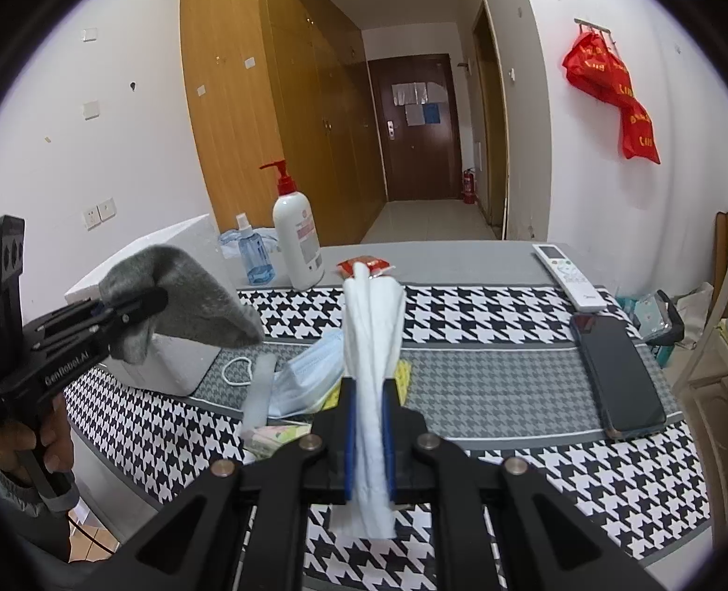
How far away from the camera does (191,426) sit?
9.31 inches

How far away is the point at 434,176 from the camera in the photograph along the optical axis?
11.476 ft

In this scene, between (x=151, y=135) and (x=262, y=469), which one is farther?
(x=151, y=135)

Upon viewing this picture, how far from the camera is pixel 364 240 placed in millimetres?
2707

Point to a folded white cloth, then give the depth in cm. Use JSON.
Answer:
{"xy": [373, 359], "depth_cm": 11.3}

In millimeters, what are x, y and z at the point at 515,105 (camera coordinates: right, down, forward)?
(876, -1132, 1235)

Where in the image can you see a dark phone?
(618, 373)

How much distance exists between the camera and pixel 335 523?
0.248 feet

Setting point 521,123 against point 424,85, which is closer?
point 521,123

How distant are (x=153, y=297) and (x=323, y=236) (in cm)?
172.8

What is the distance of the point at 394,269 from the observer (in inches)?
17.62

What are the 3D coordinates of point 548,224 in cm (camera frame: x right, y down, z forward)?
(83.7, -33.9, 109.0)

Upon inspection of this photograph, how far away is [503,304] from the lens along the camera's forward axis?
0.333 m

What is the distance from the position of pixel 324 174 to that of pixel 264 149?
1.901ft

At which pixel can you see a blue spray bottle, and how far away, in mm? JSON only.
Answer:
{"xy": [255, 256], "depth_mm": 468}

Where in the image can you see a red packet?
[365,266]

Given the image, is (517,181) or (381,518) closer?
(381,518)

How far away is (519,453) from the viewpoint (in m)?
0.171

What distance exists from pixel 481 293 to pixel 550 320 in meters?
0.100

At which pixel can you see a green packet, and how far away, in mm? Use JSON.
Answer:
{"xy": [273, 434], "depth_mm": 186}

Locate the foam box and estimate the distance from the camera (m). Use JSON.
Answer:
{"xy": [175, 359], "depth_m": 0.254}

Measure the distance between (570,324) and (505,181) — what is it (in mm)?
2536

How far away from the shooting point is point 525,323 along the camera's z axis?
0.294 meters
